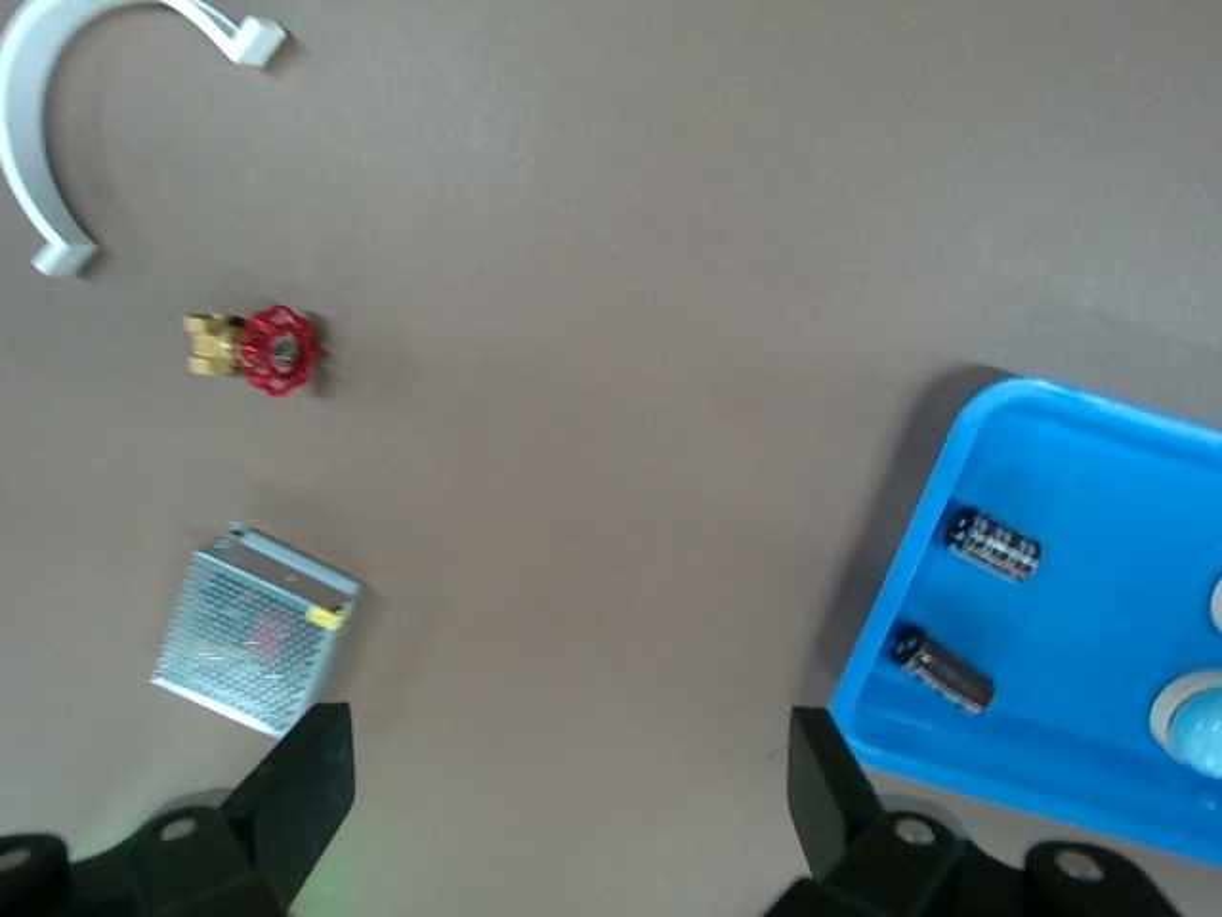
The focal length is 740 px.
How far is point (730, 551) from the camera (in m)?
0.474
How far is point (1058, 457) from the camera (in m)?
0.438
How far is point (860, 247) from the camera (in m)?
0.413
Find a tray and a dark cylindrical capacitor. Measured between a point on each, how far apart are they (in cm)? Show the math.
Tray: pixel (1110, 482), depth ≈ 44.0 cm
Dark cylindrical capacitor: pixel (919, 654), depth ≈ 45.1 cm
Difference in the image plane ≈ 15.3 cm
Depth difference = 45.1 − 44.0 = 1.1 cm
Total distance = √(difference in the image plane² + depth difference²) = √(15.3² + 1.1²) = 15.3 cm
